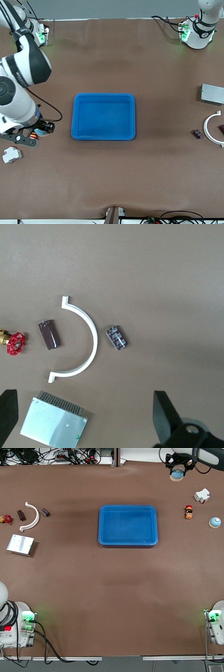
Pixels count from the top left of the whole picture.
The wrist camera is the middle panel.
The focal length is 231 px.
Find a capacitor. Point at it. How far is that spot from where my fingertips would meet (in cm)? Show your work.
Where the fingertips would meet: at (85, 403), depth ≈ 16.4 cm
Capacitor: at (48, 335), depth ≈ 50.3 cm
Forward = object depth − fingertip depth = 50.3 − 16.4 = 33.9 cm
Right of the fingertips ≈ -10.1 cm
Down from the fingertips ≈ -2.2 cm
Straight-line distance = √(forward² + right² + down²) = √(33.9² + (-10.1)² + (-2.2)²) = 35.4 cm
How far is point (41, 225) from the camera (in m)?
0.49
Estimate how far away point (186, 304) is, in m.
0.50
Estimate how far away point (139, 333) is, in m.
0.51
